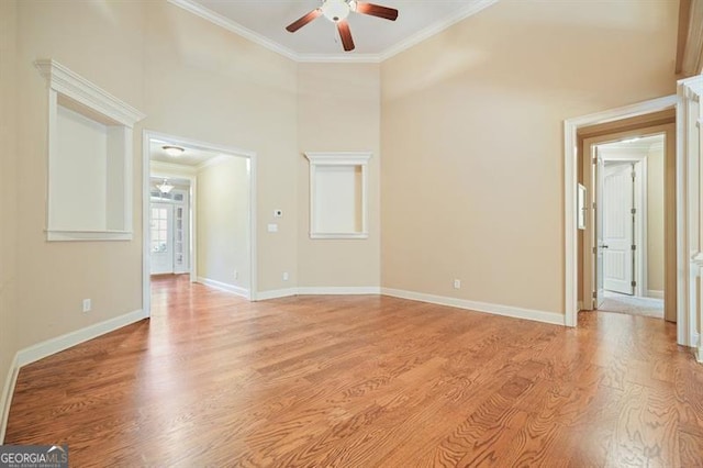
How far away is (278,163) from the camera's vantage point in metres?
5.15

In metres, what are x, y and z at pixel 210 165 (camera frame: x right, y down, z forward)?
(-3.14, -1.53, 6.95)

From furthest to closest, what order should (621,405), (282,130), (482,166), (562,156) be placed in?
(282,130) → (482,166) → (562,156) → (621,405)

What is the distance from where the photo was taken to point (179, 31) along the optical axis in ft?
13.4

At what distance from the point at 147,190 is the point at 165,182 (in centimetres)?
522

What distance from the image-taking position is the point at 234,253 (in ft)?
19.6

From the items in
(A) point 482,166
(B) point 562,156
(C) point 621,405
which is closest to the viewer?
(C) point 621,405

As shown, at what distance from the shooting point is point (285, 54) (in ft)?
17.0

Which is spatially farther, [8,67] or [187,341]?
[187,341]

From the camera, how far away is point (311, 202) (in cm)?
535

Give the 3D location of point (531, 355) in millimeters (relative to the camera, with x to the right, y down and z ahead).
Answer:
(1498, 1012, 2605)

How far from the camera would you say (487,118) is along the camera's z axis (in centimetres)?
408

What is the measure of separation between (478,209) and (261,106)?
364cm

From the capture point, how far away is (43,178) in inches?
103

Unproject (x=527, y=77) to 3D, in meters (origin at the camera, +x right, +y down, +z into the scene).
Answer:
(2.10, -1.87, 3.72)

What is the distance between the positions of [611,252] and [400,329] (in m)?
5.17

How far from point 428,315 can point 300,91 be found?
420cm

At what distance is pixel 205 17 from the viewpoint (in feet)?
14.1

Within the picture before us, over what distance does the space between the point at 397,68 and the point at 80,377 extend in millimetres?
5453

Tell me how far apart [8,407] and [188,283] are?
18.3 feet

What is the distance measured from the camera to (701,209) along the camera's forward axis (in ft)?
8.43
